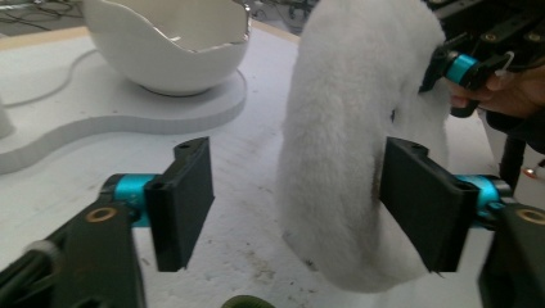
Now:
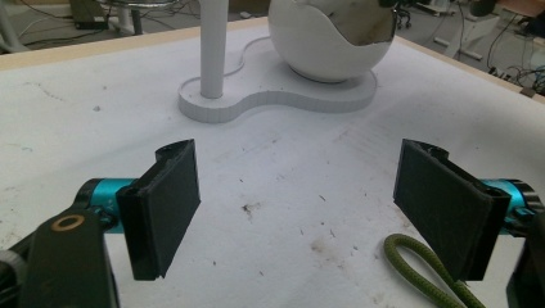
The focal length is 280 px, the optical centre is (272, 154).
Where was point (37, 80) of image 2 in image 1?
out of view
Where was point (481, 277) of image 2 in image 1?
on the gripper
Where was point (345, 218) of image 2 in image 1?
[173, 286]
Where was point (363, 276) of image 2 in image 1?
out of view
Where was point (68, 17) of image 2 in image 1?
out of view
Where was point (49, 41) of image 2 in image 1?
out of view
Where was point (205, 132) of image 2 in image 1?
out of view
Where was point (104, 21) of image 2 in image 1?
out of view
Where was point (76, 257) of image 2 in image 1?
on the gripper
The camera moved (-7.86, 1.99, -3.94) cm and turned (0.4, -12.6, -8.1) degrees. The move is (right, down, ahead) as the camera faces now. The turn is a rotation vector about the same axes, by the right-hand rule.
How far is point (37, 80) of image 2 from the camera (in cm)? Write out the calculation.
Match in image 1: out of view, so can't triangulate
Estimated depth ≈ 24.4 cm
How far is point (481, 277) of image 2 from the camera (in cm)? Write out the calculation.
Match in image 1: it moves with the camera, so can't triangulate
Estimated depth ≈ 7.3 cm
